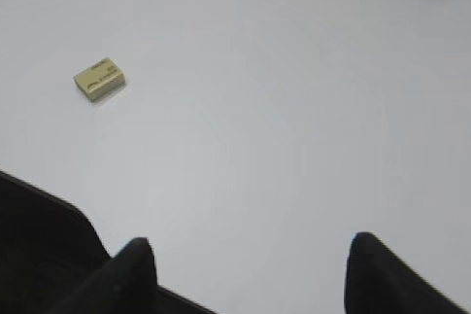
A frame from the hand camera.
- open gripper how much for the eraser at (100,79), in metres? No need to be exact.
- 0.02 m
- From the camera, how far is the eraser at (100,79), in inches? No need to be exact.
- 14 in
